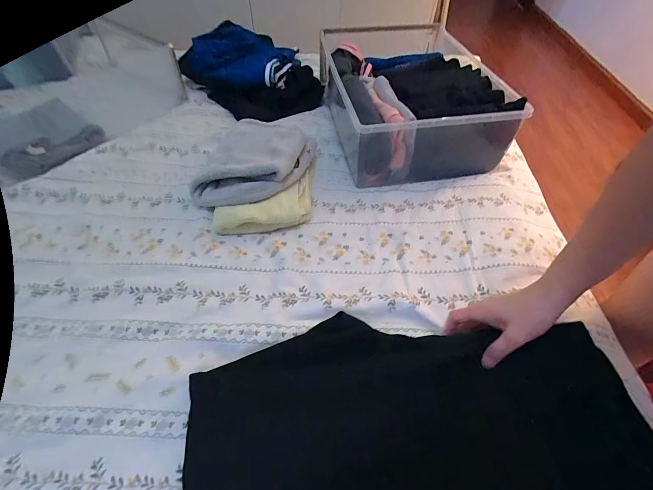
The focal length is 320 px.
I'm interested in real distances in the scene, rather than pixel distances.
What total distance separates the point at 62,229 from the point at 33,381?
0.866 ft

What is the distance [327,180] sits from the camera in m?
0.63

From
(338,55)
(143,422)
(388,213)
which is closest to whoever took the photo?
(143,422)

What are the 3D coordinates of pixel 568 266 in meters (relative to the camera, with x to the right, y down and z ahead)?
(0.264, 0.023, 0.346)

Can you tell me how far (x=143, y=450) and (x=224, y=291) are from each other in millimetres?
204

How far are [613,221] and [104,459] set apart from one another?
1.919 ft

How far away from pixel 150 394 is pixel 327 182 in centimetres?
44.0

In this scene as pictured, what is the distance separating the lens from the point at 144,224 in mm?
546

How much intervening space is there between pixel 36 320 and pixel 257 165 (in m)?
0.38

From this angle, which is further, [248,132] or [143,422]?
[248,132]

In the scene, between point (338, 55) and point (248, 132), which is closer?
point (248, 132)

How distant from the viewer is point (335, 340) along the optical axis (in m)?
0.41

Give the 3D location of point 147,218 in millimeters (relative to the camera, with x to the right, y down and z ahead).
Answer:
(-314, -46, 555)

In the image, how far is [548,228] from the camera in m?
0.57

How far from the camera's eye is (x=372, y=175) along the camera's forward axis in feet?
2.02

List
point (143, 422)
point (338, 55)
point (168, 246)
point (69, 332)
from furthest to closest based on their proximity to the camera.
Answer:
1. point (338, 55)
2. point (168, 246)
3. point (69, 332)
4. point (143, 422)

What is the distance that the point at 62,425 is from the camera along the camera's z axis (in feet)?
1.17

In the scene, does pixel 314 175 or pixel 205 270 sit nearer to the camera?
pixel 205 270

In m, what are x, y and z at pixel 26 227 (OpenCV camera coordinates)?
(-0.515, -0.030, 0.544)

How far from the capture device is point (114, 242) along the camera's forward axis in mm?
520

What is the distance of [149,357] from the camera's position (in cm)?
40.6

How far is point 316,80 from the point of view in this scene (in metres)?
0.86

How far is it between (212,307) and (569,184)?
2203 millimetres
